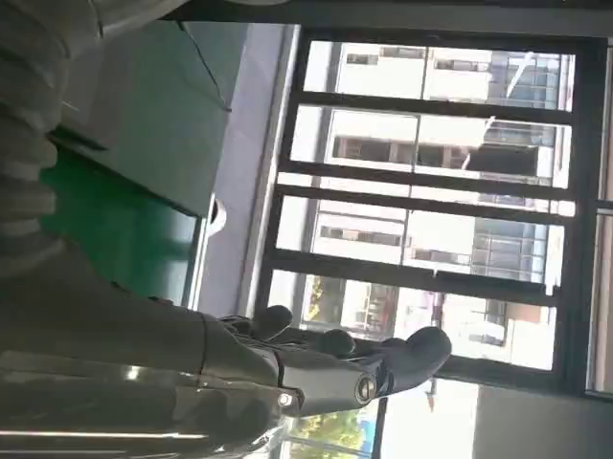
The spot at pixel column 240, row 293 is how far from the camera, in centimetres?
The depth is 316.4 centimetres.
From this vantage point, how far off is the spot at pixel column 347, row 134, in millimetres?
It's about 3401 millimetres away.
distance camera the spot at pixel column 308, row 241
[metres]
3.345 metres.
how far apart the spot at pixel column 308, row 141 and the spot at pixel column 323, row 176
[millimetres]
Best guess: 328 millimetres.
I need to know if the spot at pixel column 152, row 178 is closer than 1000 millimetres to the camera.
Yes
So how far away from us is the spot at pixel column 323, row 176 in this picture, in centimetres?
338.3 centimetres, roughly.
